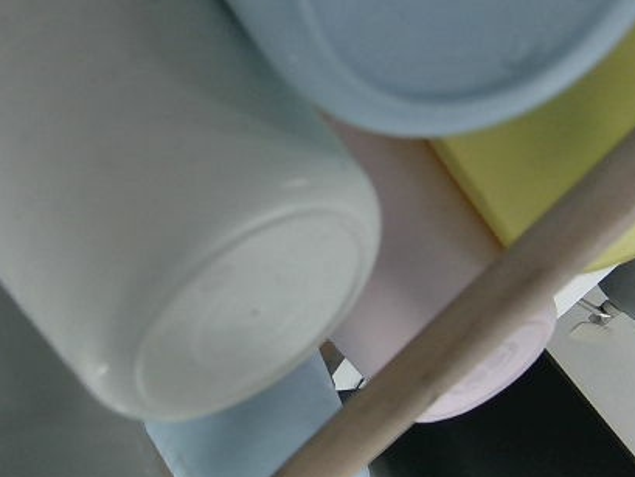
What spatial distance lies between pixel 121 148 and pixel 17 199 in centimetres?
2.1

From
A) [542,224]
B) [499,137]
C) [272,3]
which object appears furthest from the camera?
[499,137]

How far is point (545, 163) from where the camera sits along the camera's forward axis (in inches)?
6.99

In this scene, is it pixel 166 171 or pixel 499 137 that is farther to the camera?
pixel 499 137

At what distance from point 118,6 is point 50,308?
0.159 ft

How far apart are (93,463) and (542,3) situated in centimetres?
12.1

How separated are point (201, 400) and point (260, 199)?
0.043 metres

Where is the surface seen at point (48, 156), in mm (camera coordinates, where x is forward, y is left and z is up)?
(106, 40, 12)

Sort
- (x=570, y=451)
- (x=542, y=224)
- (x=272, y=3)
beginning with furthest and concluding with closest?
(x=570, y=451), (x=542, y=224), (x=272, y=3)

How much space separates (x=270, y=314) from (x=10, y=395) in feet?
0.215

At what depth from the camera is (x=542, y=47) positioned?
0.100 meters

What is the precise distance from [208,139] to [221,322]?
1.18 inches

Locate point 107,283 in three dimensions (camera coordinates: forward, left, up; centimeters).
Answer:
(10.0, 3.0, -0.6)

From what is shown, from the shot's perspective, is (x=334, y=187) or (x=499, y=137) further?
(x=499, y=137)

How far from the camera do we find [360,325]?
0.676ft

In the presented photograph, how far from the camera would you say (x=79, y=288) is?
103mm

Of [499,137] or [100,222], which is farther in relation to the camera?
[499,137]

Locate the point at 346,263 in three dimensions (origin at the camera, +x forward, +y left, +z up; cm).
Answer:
(12.5, -0.5, -0.4)

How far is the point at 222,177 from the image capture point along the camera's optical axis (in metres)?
0.099

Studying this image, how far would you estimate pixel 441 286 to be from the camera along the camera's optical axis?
0.194m

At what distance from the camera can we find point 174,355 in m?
0.112

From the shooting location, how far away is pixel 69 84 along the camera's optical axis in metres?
0.108

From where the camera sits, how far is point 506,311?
5.69 inches
